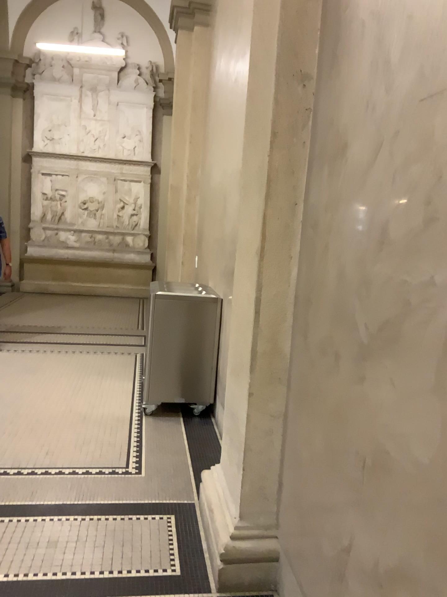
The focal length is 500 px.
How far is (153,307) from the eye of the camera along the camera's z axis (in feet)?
12.8

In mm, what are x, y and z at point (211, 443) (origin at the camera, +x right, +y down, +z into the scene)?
(-90, 1043, 3578)

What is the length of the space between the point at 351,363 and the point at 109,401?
10.4 feet

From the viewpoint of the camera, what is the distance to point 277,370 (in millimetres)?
2148

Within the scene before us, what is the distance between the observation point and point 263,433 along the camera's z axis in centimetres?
217

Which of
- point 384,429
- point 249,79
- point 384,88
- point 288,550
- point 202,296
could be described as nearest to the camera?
point 384,429

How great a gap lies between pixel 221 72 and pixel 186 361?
249 cm

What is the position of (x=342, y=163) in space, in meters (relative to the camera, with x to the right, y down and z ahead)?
(0.39, -0.45, 1.68)

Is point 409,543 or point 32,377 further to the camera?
point 32,377

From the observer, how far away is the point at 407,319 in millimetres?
1223

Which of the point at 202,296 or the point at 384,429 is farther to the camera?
the point at 202,296

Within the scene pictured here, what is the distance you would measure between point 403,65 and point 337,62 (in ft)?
1.68

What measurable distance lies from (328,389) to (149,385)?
2.52 metres

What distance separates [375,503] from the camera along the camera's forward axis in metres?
1.33

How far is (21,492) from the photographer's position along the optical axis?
109 inches

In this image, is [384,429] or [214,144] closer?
[384,429]

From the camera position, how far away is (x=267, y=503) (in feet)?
7.20

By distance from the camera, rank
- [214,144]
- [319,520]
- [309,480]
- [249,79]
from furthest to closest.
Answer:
[214,144] > [249,79] > [309,480] > [319,520]

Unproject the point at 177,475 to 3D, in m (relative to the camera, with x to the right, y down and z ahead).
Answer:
(-0.29, 1.11, 3.11)

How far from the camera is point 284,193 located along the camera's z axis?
6.70 ft

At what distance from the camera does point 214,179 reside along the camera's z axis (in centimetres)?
431

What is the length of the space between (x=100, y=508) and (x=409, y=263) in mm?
2209

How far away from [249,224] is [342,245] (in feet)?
2.04
